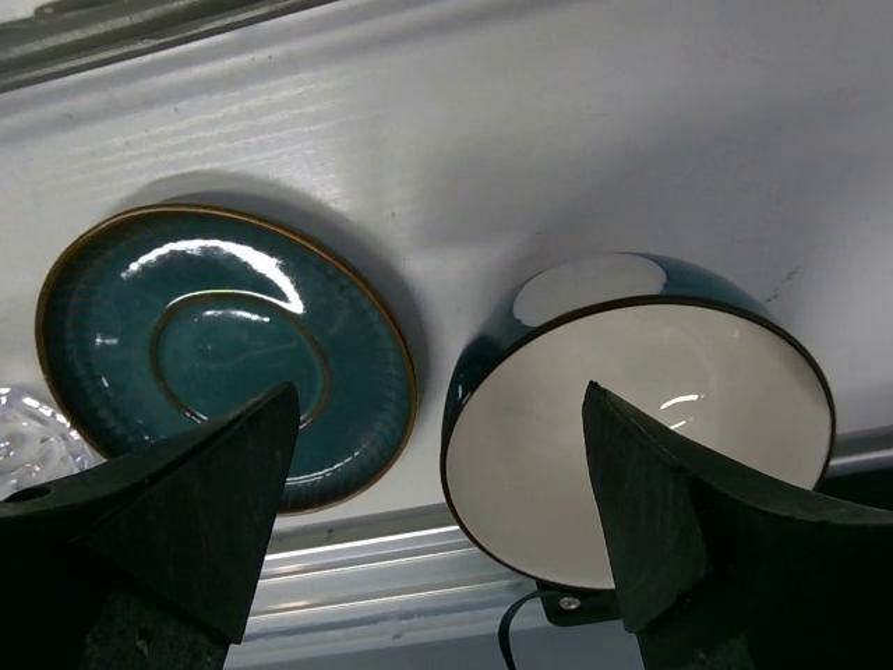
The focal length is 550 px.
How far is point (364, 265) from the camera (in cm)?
19.4
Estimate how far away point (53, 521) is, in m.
0.063
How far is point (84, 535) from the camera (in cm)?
6.7
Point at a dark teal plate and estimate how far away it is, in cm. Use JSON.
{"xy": [177, 310], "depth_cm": 20.1}
